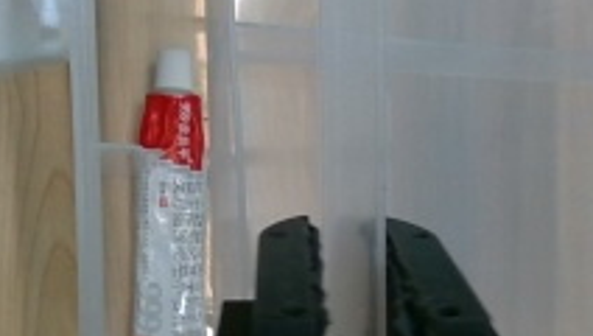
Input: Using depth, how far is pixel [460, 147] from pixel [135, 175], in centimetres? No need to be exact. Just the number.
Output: 13
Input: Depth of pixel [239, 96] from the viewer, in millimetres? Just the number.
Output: 261
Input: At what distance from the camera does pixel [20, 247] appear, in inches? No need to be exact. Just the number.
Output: 9
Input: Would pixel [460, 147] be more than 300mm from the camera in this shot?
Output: no
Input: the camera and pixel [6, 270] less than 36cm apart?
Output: yes
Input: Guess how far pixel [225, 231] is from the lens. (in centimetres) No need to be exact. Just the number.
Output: 26
